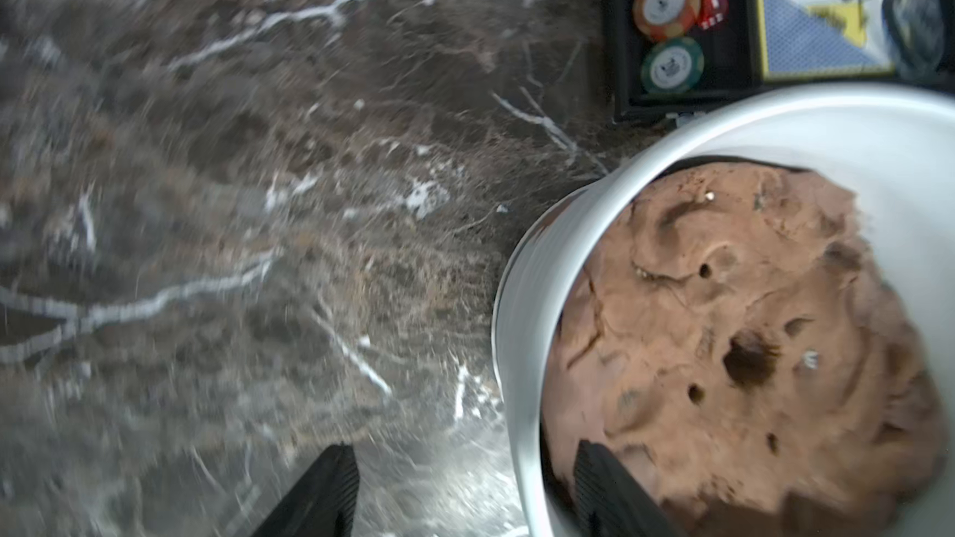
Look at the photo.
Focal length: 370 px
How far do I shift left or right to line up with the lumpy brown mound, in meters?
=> Right: 0.119 meters
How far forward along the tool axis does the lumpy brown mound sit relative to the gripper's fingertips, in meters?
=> 0.061 meters
